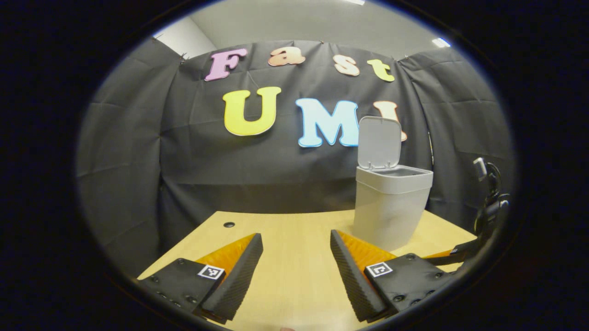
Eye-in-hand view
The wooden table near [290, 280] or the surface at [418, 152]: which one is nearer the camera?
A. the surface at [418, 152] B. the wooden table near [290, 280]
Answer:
B
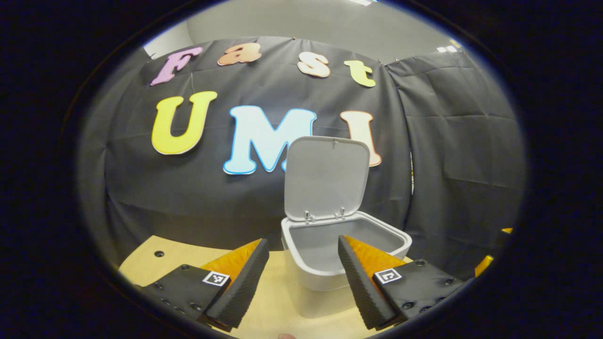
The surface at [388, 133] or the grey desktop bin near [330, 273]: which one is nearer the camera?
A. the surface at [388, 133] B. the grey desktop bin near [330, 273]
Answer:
B
